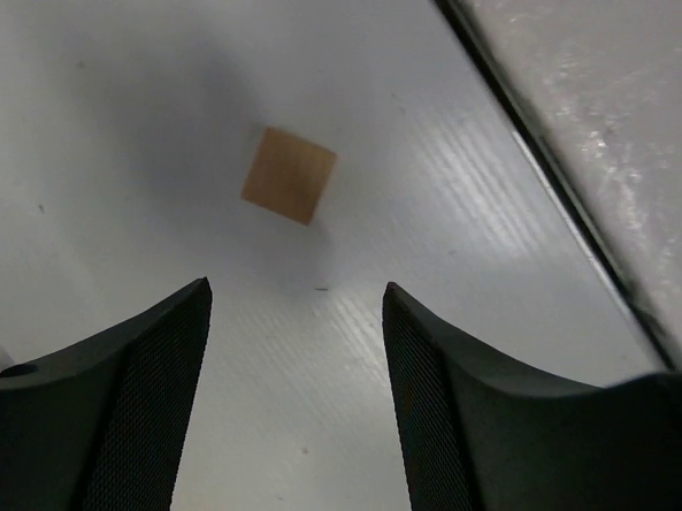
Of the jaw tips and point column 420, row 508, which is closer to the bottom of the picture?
Point column 420, row 508
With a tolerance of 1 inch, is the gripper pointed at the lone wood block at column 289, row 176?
Yes
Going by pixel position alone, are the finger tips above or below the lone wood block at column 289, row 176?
Below
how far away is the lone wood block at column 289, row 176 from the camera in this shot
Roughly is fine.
8 inches
